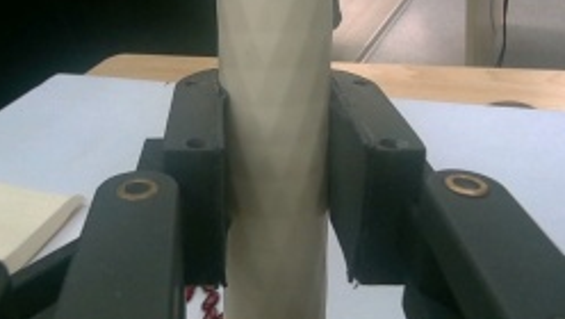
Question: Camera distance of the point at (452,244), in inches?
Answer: About 2.6 inches.

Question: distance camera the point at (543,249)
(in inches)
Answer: It's roughly 2.5 inches from the lens.

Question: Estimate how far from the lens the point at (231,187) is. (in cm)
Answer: Around 9.2 centimeters.

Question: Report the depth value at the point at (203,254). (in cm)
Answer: About 7.7 centimeters from the camera.

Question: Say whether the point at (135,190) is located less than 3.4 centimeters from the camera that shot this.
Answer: no

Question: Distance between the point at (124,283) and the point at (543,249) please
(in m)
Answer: Somewhere around 0.050 meters.

